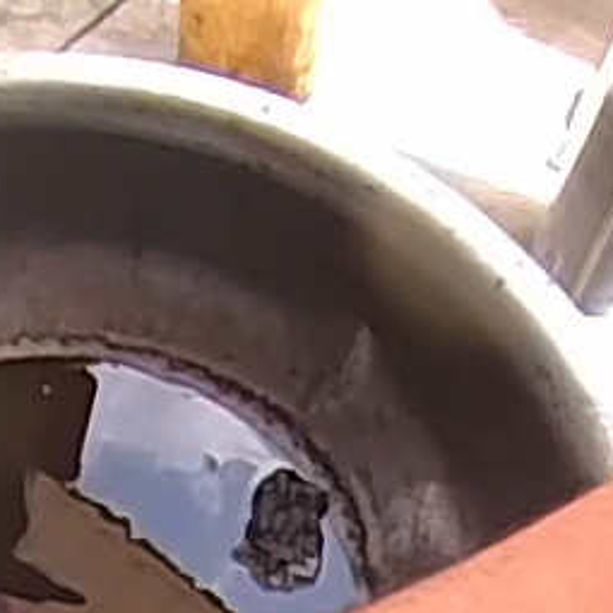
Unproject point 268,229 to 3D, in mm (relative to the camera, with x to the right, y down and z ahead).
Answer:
(-18, -37, 645)

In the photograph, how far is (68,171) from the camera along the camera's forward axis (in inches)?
25.13

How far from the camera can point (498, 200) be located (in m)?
0.78

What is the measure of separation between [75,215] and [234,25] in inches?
5.38

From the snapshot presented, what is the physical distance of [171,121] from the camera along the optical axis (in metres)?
0.62

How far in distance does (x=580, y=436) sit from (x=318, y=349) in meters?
0.16

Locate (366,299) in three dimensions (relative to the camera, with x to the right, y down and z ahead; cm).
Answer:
(2.8, -0.4, 63.9)

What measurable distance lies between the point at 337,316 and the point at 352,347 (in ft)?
0.05

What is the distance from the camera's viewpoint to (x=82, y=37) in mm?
803

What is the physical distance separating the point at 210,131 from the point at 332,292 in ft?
0.32

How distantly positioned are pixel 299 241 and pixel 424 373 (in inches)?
3.32

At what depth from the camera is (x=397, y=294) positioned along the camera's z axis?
62.7 cm

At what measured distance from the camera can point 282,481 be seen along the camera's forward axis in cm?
66.1

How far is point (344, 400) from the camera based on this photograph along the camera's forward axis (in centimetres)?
66.5

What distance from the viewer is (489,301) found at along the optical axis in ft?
1.92

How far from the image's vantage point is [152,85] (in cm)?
62.1

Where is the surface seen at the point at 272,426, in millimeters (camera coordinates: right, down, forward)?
(-17, 60, 687)

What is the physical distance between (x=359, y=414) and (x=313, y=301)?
59mm
